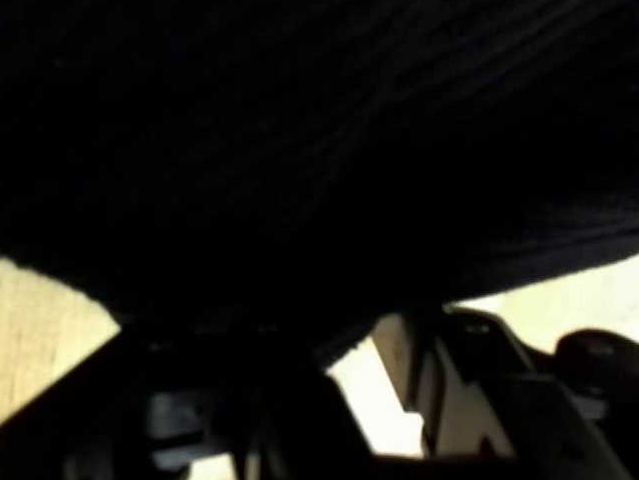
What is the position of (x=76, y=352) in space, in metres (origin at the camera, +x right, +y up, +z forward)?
(-0.066, -0.031, 0.191)

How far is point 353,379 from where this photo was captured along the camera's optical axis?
218 mm

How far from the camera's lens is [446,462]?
0.103 meters

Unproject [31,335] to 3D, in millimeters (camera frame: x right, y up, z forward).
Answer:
(-76, -25, 185)

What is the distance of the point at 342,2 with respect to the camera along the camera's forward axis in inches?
4.38

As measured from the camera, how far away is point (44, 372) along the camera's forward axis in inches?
7.60

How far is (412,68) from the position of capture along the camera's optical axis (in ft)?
0.428

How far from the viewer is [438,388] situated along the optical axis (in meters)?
0.143

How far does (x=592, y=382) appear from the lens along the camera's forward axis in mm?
127

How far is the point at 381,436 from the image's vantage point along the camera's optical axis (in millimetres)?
234

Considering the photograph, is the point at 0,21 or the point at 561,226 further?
the point at 561,226

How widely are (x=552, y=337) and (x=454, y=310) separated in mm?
89

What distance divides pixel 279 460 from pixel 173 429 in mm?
35

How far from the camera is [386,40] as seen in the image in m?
0.119

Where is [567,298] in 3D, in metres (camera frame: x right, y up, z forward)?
(0.067, -0.016, 0.214)

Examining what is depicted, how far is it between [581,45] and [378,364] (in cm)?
10.7

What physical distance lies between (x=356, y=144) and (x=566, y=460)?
6.2 cm

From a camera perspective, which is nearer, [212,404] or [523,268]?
[212,404]

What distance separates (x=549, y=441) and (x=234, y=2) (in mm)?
73

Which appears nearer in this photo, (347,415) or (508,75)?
(347,415)
